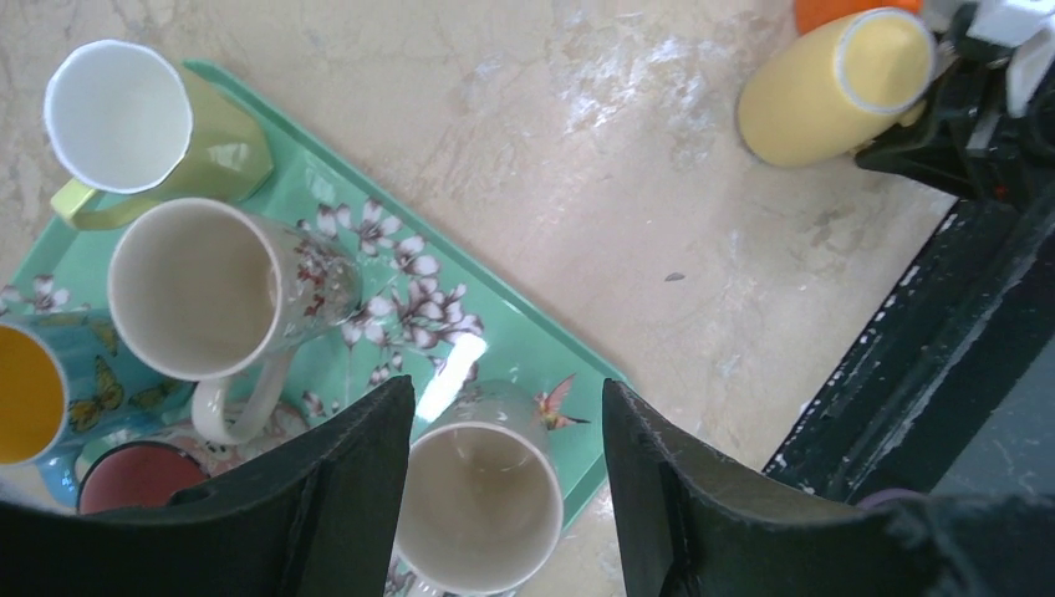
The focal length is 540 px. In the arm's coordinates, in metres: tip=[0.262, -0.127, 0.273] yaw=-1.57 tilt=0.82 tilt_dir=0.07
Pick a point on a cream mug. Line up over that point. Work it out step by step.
Cream mug: pixel (482, 510)
Going straight down, the gripper lands at: (544, 327)
Gap right in the image ≈ -0.034 m
Gap up in the image ≈ -0.108 m
Image right, in the arm's axes = (cos(yaw), sin(yaw)) = (cos(-1.57), sin(-1.57)) = (0.001, -1.000)
Image up, in the arm's axes = (-sin(yaw), cos(yaw)) = (1.000, 0.001)
Move = gap right · image right + gap up · image up = -0.034 · (0.001, -1.000) + (-0.108) · (1.000, 0.001) = (-0.108, 0.034) m
Target = tip + move = (0.262, -0.127) + (-0.108, 0.034) = (0.154, -0.093) m
Length of the move = √((-0.108)² + 0.034²) = 0.113 m
Already lined up (within 0.02 m)? 0.113 ≥ 0.02, so no
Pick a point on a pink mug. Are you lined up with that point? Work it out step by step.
Pink mug: pixel (163, 463)
Going straight down, the gripper lands at: (544, 327)
Gap right in the image ≈ -0.211 m
Gap up in the image ≈ -0.072 m
Image right, in the arm's axes = (cos(yaw), sin(yaw)) = (cos(-1.57), sin(-1.57)) = (0.001, -1.000)
Image up, in the arm's axes = (-sin(yaw), cos(yaw)) = (1.000, 0.001)
Move = gap right · image right + gap up · image up = -0.211 · (0.001, -1.000) + (-0.072) · (1.000, 0.001) = (-0.072, 0.211) m
Target = tip + move = (0.262, -0.127) + (-0.072, 0.211) = (0.190, 0.084) m
Length of the move = √((-0.072)² + 0.211²) = 0.223 m
Lined up (within 0.02 m)? 0.223 ≥ 0.02, so no
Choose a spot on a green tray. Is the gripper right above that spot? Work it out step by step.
Green tray: pixel (448, 299)
Going straight down, the gripper lands at: (544, 327)
Gap right in the image ≈ -0.073 m
Gap up in the image ≈ 0.020 m
Image right, in the arm's axes = (cos(yaw), sin(yaw)) = (cos(-1.57), sin(-1.57)) = (0.001, -1.000)
Image up, in the arm's axes = (-sin(yaw), cos(yaw)) = (1.000, 0.001)
Move = gap right · image right + gap up · image up = -0.073 · (0.001, -1.000) + 0.020 · (1.000, 0.001) = (0.020, 0.073) m
Target = tip + move = (0.262, -0.127) + (0.020, 0.073) = (0.282, -0.054) m
Length of the move = √(0.020² + 0.073²) = 0.076 m
Lined up (within 0.02 m)? 0.076 ≥ 0.02, so no
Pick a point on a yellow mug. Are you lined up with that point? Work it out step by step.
Yellow mug: pixel (829, 93)
Going straight down, the gripper lands at: (544, 327)
Gap right in the image ≈ 0.163 m
Gap up in the image ≈ 0.140 m
Image right, in the arm's axes = (cos(yaw), sin(yaw)) = (cos(-1.57), sin(-1.57)) = (0.001, -1.000)
Image up, in the arm's axes = (-sin(yaw), cos(yaw)) = (1.000, 0.001)
Move = gap right · image right + gap up · image up = 0.163 · (0.001, -1.000) + 0.140 · (1.000, 0.001) = (0.140, -0.163) m
Target = tip + move = (0.262, -0.127) + (0.140, -0.163) = (0.402, -0.290) m
Length of the move = √(0.140² + (-0.163)²) = 0.215 m
Lined up (within 0.02 m)? 0.215 ≥ 0.02, so no
